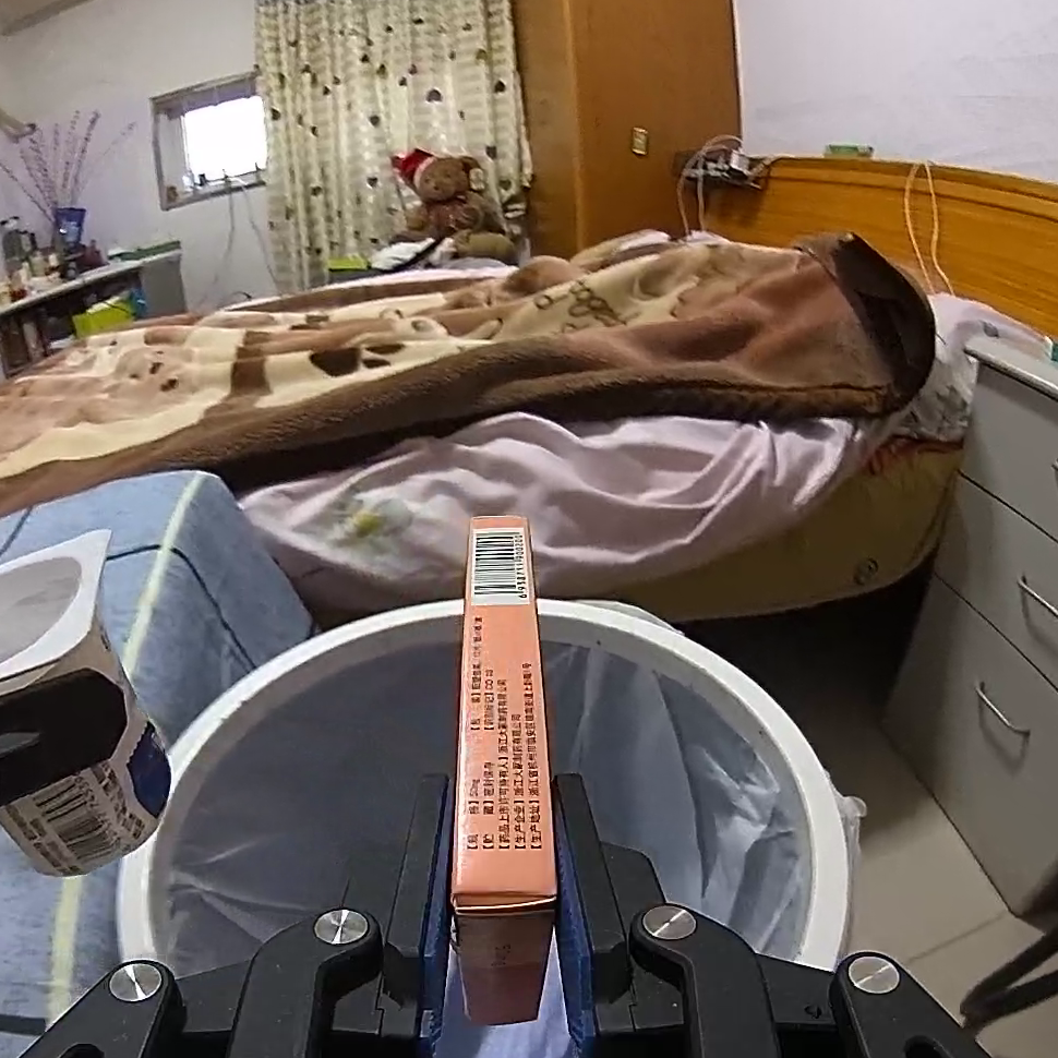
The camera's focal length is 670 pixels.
camera to the white trash bin near (x=297, y=776) distance pls
Answer: approx. 276 mm
Tell me if the carton near (x=503, y=830) is wider than 30 mm. Return a boolean.
Answer: false
How long would a straight line from the white trash bin near (x=297, y=776) to the carton near (x=503, y=830) be?
Answer: approx. 200 mm
